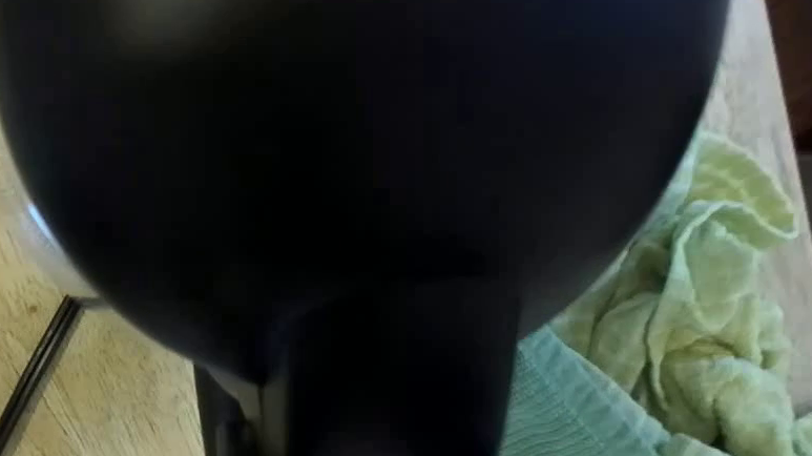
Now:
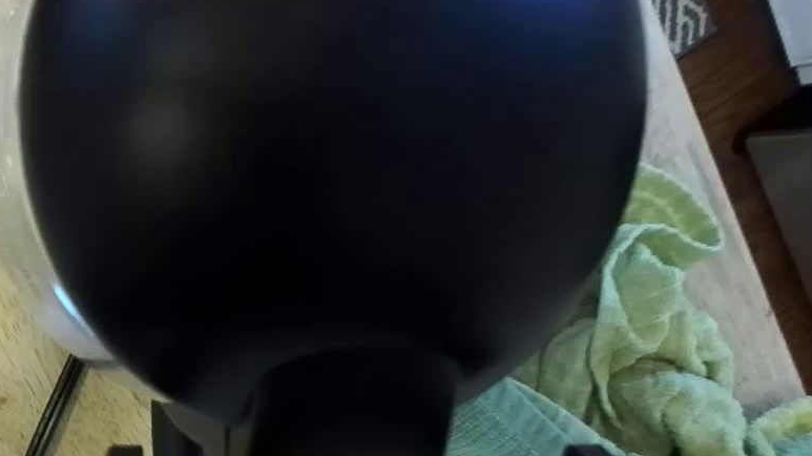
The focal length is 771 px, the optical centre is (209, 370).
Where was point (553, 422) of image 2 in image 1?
[603, 393]
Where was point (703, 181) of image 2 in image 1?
[781, 167]
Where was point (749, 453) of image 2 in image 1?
[795, 449]
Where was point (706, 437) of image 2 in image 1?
[755, 427]
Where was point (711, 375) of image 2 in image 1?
[767, 366]
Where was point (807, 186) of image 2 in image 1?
out of view
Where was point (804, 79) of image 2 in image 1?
out of view
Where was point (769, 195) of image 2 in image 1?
hidden
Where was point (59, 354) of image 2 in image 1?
hidden
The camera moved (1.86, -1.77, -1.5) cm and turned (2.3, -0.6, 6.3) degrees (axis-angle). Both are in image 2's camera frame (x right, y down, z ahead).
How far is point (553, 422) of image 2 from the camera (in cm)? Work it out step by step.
In image 1: (603, 393)
Lens distortion: small
Without the rotation = (603, 393) rotated by (-2.3, 0.6, -6.3) degrees = (615, 380)
Shift in x = 615 - 553 = 62 px
Pixels from centre = 615 - 209 = 406 px
Depth = (focal length * move right - pixels from centre * move ahead) / shift = (771 * 1.86 - 406 * (-1.5)) / 62 = (1434.06 - (-609)) / 62 = 2043.06 / 62 = 33.0 cm
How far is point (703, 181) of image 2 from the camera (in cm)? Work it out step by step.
In image 1: (781, 167)
Lens distortion: small
Without the rotation = (781, 167) rotated by (-2.3, 0.6, -6.3) degrees = (763, 137)
Shift in x = 763 - 703 = 60 px
Pixels from centre = 763 - 209 = 554 px
Depth = (focal length * move right - pixels from centre * move ahead) / shift = (771 * 1.86 - 554 * (-1.5)) / 60 = (1434.06 - (-831)) / 60 = 2265.06 / 60 = 37.8 cm
